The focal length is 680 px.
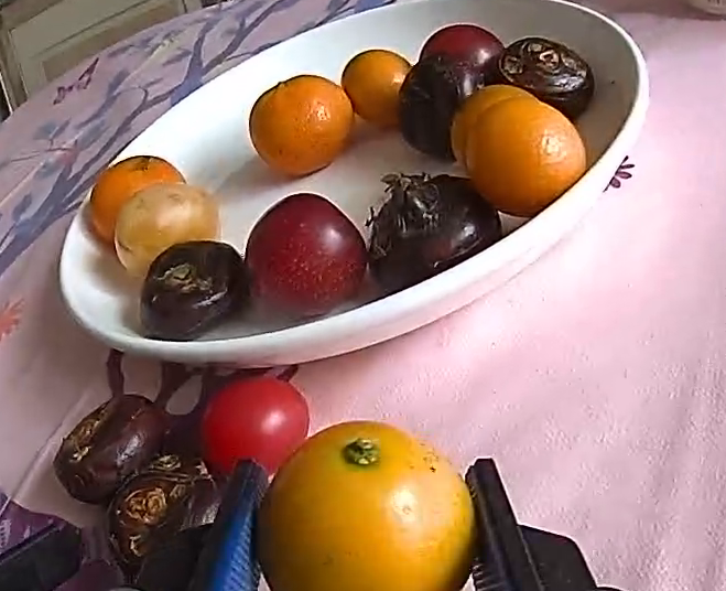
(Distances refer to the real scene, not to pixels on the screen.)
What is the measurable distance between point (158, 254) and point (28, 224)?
21.8 centimetres

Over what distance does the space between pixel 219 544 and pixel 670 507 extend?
109 mm

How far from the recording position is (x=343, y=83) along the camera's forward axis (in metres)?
0.300

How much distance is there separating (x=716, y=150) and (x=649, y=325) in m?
0.092

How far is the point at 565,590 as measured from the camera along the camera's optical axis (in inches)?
3.15

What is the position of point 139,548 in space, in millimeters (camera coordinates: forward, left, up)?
(167, 60, -68)

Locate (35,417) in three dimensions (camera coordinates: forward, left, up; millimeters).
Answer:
(259, 137, -51)

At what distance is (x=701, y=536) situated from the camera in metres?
0.135

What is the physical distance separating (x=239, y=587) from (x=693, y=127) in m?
0.240

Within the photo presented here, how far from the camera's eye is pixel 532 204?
19.2cm

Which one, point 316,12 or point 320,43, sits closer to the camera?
point 320,43

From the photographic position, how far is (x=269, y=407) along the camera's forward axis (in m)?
0.188

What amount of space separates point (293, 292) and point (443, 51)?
12.1cm

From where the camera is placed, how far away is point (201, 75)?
1.637 feet

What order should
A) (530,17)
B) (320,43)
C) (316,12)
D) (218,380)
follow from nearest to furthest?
1. (218,380)
2. (530,17)
3. (320,43)
4. (316,12)

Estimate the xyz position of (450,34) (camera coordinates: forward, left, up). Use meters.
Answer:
(0.279, -0.038, 0.113)

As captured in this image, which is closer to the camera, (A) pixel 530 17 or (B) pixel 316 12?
(A) pixel 530 17

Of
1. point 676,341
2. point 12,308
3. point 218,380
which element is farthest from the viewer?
point 12,308

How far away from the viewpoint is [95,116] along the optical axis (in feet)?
1.734

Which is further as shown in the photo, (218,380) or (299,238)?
(218,380)

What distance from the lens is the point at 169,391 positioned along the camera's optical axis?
24.0cm

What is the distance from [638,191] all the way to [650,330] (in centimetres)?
6.7

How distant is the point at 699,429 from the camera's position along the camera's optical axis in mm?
155
